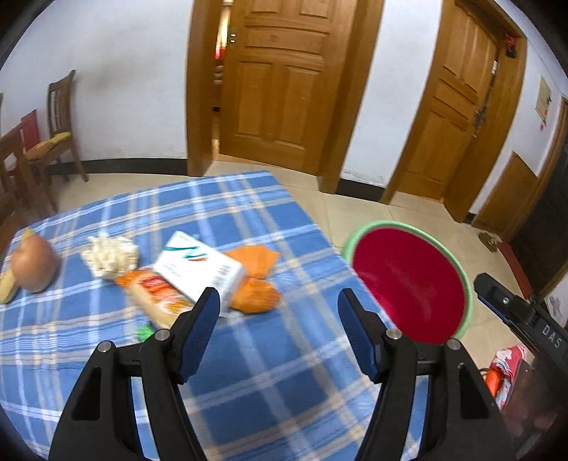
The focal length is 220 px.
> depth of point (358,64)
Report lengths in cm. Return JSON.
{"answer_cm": 83}
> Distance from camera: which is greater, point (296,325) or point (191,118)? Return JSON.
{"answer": "point (191,118)"}
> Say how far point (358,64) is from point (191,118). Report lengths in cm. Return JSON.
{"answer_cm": 98}
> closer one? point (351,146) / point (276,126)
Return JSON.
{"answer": "point (351,146)"}
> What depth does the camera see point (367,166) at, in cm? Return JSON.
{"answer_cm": 128}
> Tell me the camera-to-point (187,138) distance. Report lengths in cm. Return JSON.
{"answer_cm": 116}
